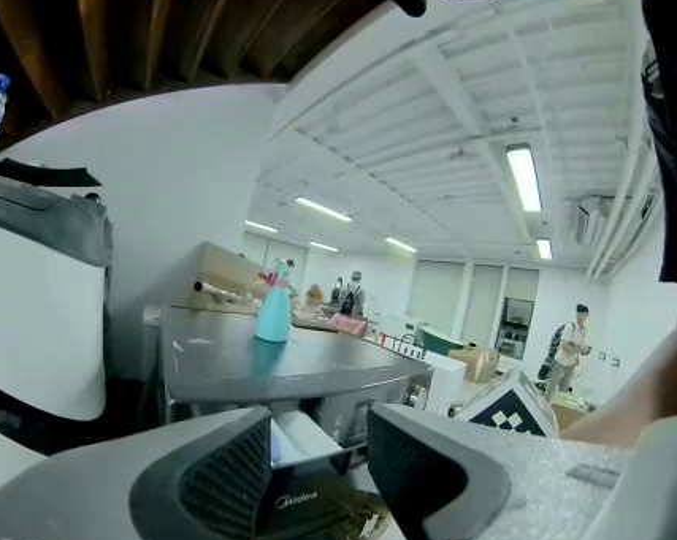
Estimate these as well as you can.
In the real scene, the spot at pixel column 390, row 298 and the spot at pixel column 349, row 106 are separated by four hundred four centimetres, point to point.
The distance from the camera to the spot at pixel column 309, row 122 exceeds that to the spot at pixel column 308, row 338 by one hundred seventy-four centimetres.
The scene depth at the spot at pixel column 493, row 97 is one hundred fifty centimetres.
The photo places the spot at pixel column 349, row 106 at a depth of two hundred four centimetres.
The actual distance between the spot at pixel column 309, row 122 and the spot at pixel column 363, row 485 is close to two hundred eighty-nine centimetres.
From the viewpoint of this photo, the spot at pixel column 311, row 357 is forty-eight centimetres away.
